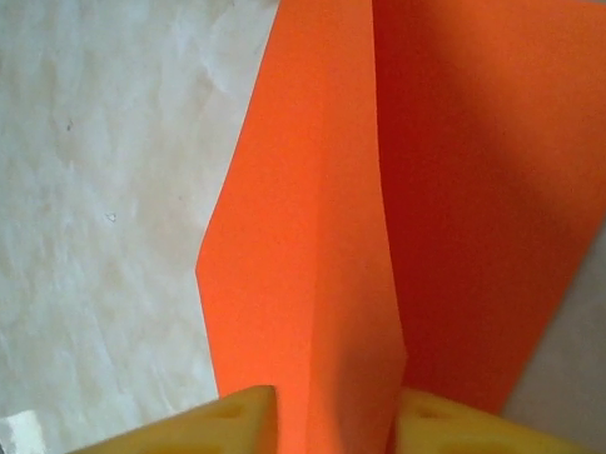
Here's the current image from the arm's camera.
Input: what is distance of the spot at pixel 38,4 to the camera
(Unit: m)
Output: 0.250 metres.
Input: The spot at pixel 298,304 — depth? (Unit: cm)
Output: 12.8 centimetres.
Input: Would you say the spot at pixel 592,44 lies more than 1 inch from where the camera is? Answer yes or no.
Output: Yes.
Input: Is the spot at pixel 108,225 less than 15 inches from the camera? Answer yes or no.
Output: Yes.
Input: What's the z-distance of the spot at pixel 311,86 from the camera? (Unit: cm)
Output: 12.5 centimetres.
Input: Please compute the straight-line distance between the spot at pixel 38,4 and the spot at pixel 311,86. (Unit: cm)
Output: 19.8 centimetres.
